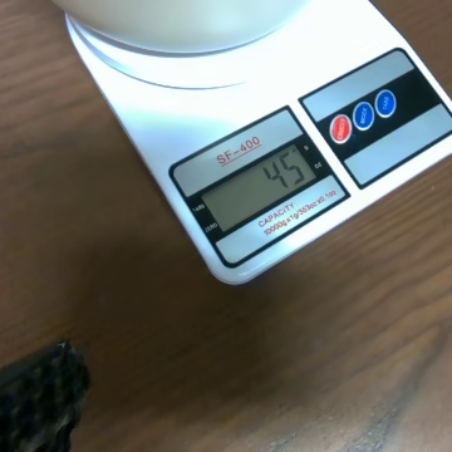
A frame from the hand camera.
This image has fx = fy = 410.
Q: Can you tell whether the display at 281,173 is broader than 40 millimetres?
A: no
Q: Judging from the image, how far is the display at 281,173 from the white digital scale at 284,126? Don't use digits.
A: twenty-five millimetres
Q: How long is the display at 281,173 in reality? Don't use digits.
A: fifty-one millimetres
